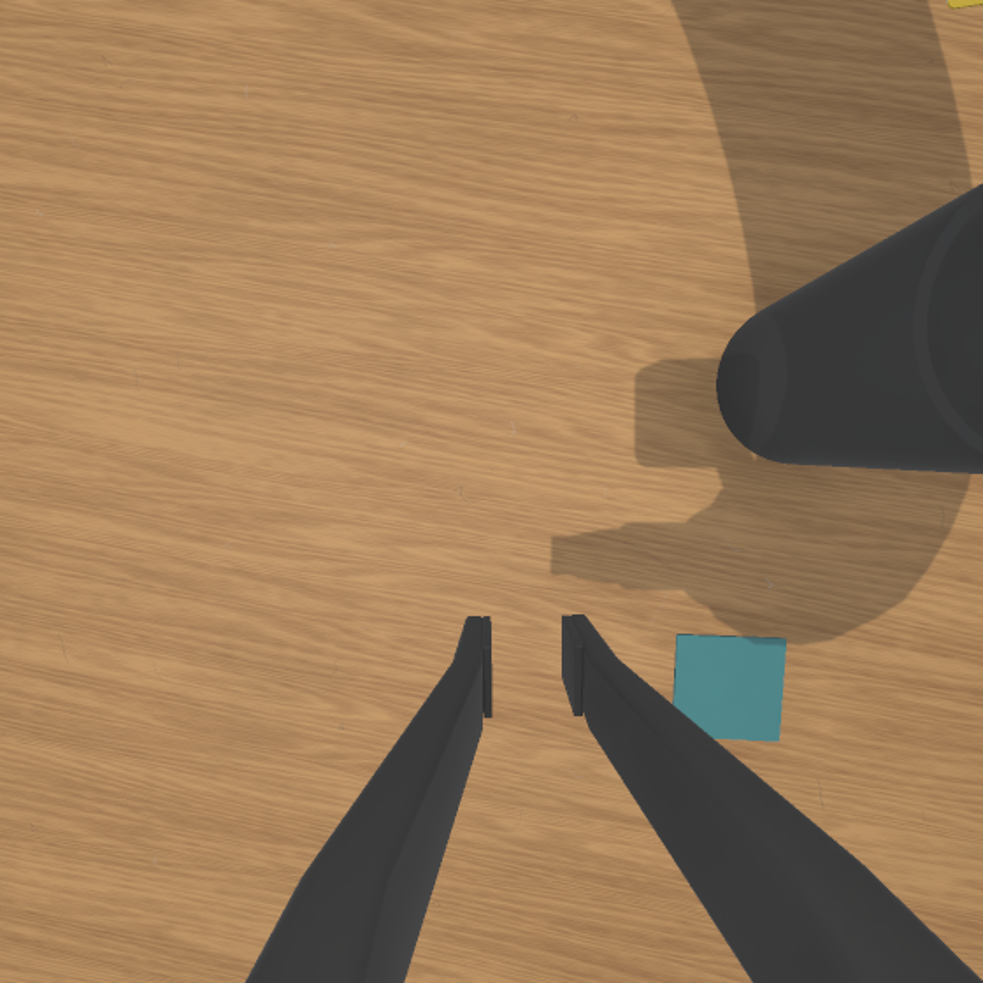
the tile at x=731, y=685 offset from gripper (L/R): 103mm to the right
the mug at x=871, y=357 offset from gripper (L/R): 87mm to the right
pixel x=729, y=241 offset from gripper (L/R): 96mm to the right
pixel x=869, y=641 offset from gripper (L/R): 166mm to the right
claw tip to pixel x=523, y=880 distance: 191mm
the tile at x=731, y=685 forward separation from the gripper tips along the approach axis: 94mm
